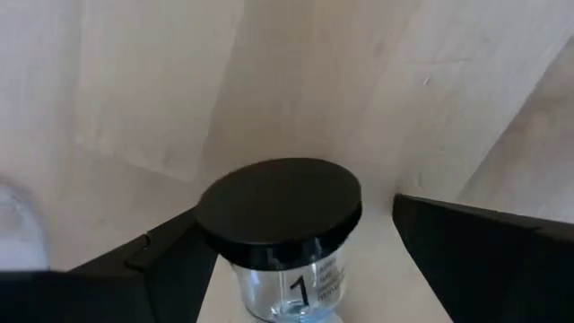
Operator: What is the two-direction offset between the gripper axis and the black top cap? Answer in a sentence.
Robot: Aligning the claw with the black top cap in the gripper's frame takes 1.2 centimeters left and 1.4 centimeters up.
